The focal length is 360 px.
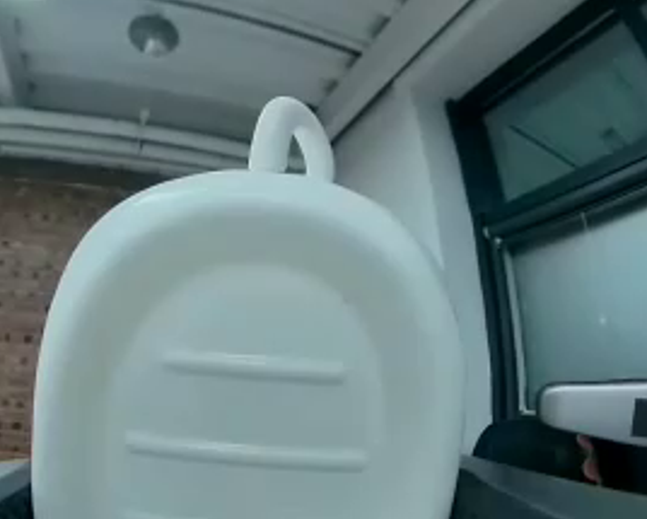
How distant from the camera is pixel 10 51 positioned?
3.938 ft

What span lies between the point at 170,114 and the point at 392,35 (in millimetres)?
1345

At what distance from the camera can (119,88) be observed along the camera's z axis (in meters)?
1.757

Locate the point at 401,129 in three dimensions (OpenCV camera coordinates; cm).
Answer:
(38.1, -61.1, 172.3)

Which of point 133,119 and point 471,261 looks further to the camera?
point 133,119

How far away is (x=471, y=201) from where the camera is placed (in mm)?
1644

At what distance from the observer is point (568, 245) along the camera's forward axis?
1363 mm

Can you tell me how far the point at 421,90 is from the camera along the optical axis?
1732 mm

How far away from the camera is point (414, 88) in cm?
170.5

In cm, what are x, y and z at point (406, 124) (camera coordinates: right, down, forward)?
(39.9, -62.5, 169.7)

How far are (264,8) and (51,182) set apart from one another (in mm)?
1470

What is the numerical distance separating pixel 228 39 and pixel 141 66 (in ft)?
1.615

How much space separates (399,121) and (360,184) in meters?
0.388

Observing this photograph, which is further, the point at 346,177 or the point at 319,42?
the point at 346,177

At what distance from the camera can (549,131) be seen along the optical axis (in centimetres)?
158.1

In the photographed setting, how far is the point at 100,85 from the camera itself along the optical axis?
170.4cm
